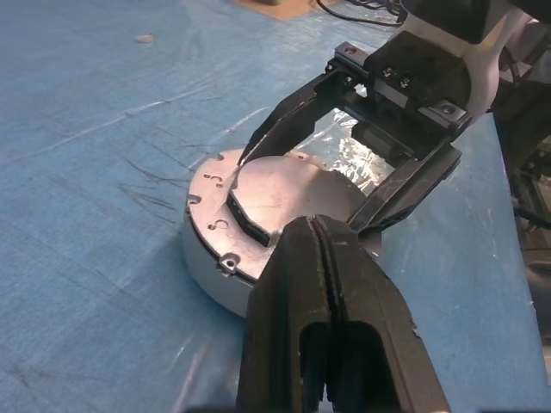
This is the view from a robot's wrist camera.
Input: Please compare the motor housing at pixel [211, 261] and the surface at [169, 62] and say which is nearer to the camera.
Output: the motor housing at pixel [211, 261]
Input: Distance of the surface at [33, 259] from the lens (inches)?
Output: 6.4 in
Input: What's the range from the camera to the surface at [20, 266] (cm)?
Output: 16.0 cm
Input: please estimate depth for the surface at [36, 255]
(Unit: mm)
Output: 166 mm
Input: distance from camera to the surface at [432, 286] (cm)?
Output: 21.0 cm
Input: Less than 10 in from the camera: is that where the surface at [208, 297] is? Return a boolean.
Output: true
